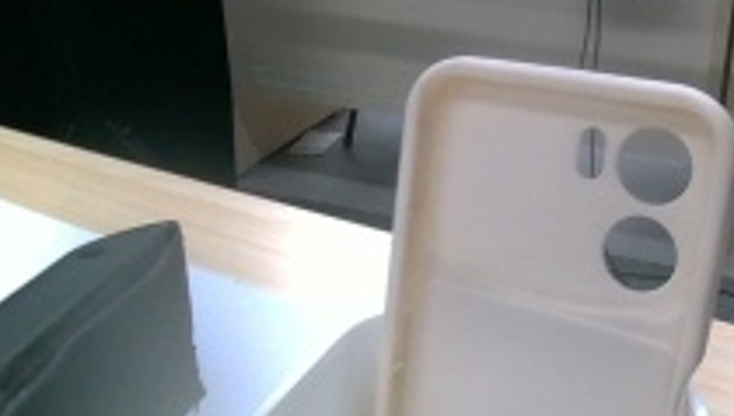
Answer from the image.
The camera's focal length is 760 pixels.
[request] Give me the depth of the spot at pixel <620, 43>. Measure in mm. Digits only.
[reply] 1320
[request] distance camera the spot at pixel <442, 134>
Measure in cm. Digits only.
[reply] 19
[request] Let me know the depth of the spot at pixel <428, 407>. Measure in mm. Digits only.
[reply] 211
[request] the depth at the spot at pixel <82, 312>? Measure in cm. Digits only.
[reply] 8
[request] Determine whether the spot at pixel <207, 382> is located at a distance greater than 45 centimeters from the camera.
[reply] no
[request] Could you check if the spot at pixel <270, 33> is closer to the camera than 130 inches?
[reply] yes
